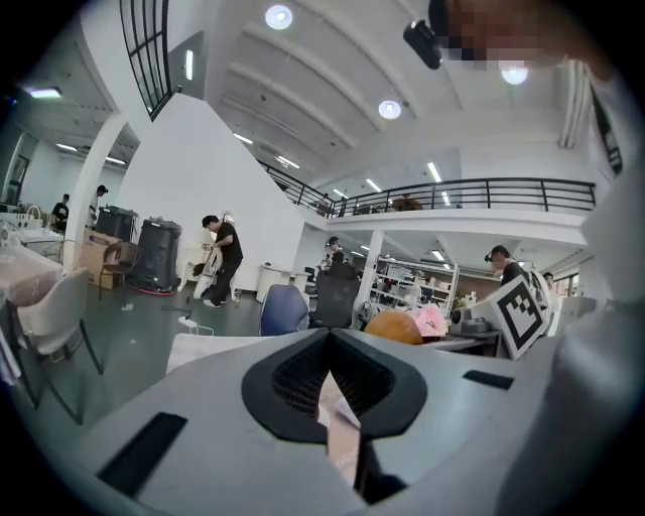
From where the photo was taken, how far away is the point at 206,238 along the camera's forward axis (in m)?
2.280

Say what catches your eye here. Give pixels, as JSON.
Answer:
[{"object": "bread roll", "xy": [394, 328]}]

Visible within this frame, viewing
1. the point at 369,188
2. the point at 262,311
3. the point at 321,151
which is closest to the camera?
the point at 262,311

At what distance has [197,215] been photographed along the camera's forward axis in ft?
7.003

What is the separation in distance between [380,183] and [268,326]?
738.0cm

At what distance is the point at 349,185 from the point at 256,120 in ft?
16.925

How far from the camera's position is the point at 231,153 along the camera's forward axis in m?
2.333

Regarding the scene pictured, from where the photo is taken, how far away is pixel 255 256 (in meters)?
2.905

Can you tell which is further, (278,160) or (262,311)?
(278,160)

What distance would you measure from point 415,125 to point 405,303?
537.8cm

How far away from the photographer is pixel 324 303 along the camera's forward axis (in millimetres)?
1569

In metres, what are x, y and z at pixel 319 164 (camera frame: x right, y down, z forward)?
(-0.224, -4.533, 6.871)

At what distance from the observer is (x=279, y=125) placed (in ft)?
15.403

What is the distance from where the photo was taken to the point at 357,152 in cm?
532.1

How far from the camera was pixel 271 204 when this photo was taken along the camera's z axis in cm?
302.2

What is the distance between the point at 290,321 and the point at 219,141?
3.353 metres

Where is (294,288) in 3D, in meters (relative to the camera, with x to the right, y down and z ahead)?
(-0.260, 0.285, 1.301)

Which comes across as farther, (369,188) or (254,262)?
(369,188)
